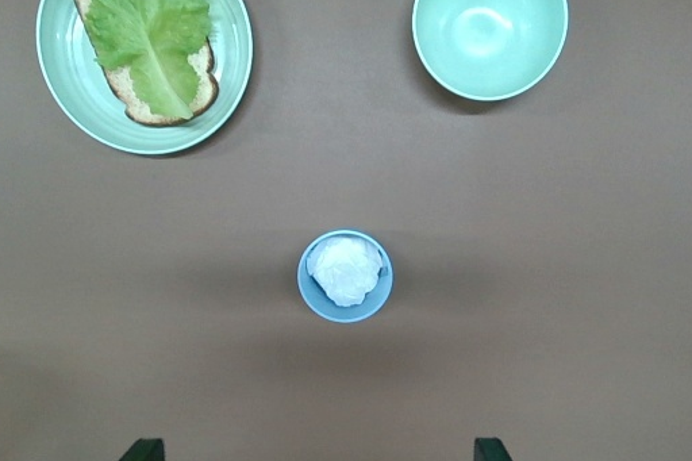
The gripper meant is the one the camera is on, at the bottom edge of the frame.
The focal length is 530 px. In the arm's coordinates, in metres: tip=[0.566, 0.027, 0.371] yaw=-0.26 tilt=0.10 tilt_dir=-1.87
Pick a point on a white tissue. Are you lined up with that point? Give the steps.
White tissue: at (345, 265)
Where the gripper would land: (344, 252)
Error right in the image ≈ 0.000 m
Error up in the image ≈ -0.012 m
Image right, in the arm's axes = (cos(yaw), sin(yaw)) = (cos(-0.26), sin(-0.26)) = (0.966, -0.257)
Image up, in the arm's axes = (-sin(yaw), cos(yaw)) = (0.257, 0.966)
Move = error right × image right + error up × image up = 0.000 × (0.966, -0.257) + (-0.012) × (0.257, 0.966) = (-0.003, -0.012) m
Target = tip + move = (0.566, 0.027) + (-0.003, -0.012) = (0.563, 0.015) m
Distance to move = √((-0.003)² + (-0.012)²) = 0.012 m
Lined up (within 0.02 m)? 0.012 < 0.02, so yes
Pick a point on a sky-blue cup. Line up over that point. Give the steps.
Sky-blue cup: at (315, 296)
Where the gripper would land: (344, 252)
Error right in the image ≈ -0.028 m
Error up in the image ≈ -0.042 m
Image right, in the arm's axes = (cos(yaw), sin(yaw)) = (cos(-0.26), sin(-0.26)) = (0.966, -0.257)
Image up, in the arm's axes = (-sin(yaw), cos(yaw)) = (0.257, 0.966)
Move = error right × image right + error up × image up = -0.028 × (0.966, -0.257) + (-0.042) × (0.257, 0.966) = (-0.038, -0.033) m
Target = tip + move = (0.566, 0.027) + (-0.038, -0.033) = (0.528, -0.006) m
Distance to move = √((-0.038)² + (-0.033)²) = 0.050 m
Lined up already (within 0.02 m)? 0.050 ≥ 0.02, so no
